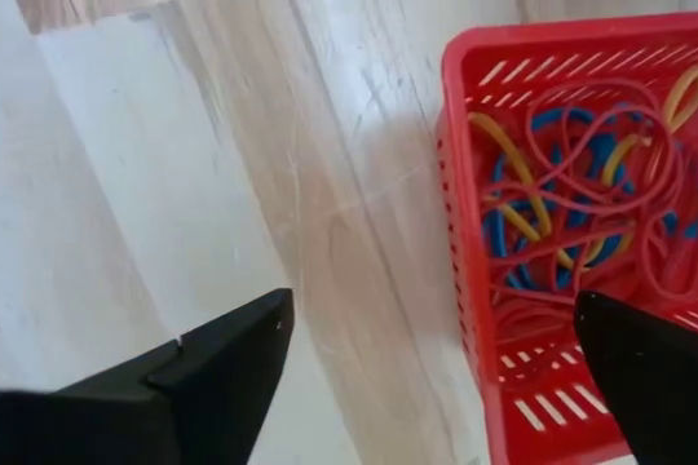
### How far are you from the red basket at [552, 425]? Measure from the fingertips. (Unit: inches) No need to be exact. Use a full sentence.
The distance separating the red basket from the fingertips is 2 inches.

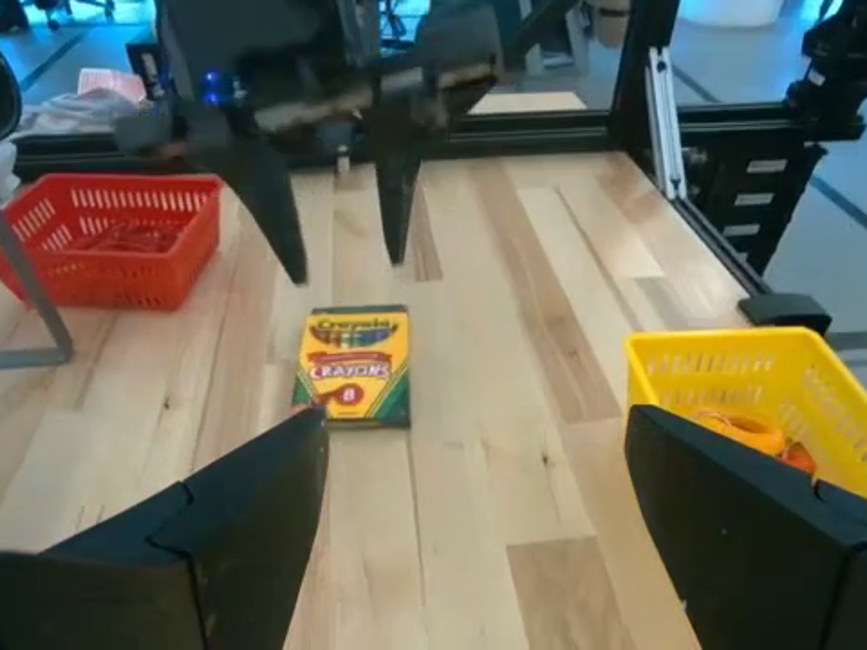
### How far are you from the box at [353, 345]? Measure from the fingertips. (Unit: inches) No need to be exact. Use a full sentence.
The distance separating the box at [353, 345] from the fingertips is 11 inches.

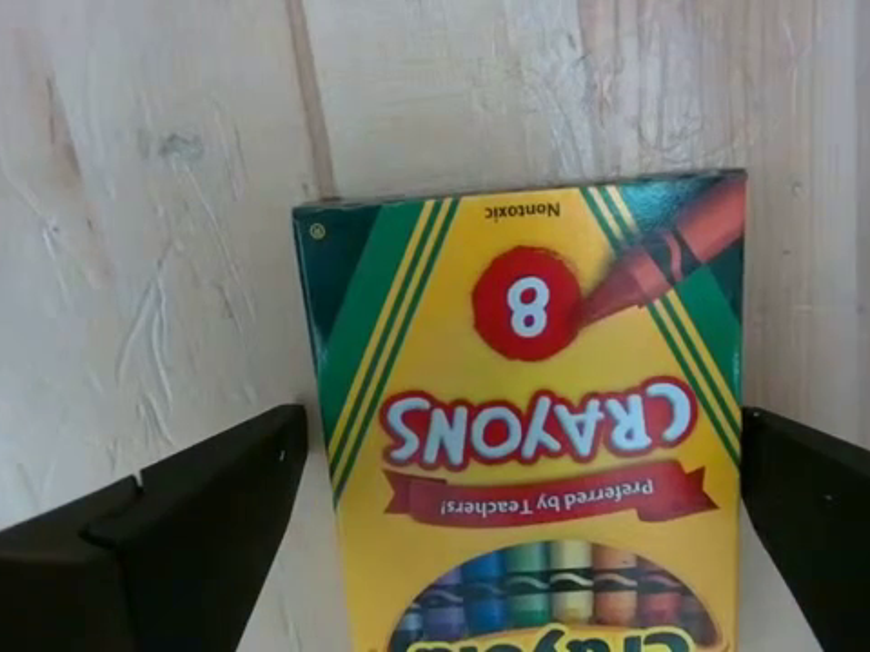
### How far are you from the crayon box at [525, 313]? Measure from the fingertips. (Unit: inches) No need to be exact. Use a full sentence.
The distance separating the crayon box from the fingertips is 1 inch.

